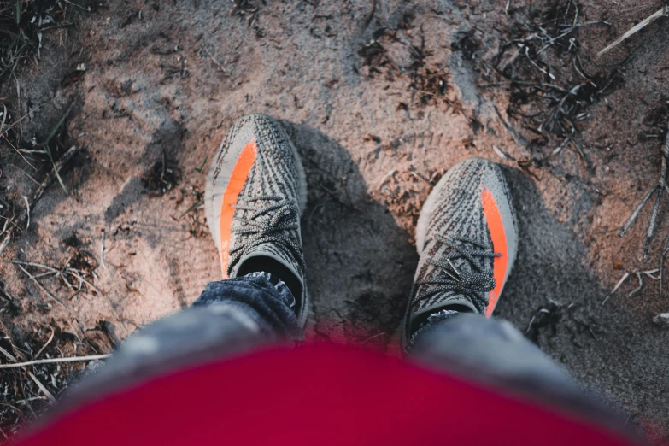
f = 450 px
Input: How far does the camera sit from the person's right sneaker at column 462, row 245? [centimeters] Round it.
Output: 52
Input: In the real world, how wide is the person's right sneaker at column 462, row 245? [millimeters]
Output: 114
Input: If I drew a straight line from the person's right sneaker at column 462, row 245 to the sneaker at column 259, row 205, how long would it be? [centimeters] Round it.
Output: 24
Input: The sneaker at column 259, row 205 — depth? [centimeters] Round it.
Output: 53
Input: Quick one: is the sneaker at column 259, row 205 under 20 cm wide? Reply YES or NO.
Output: YES
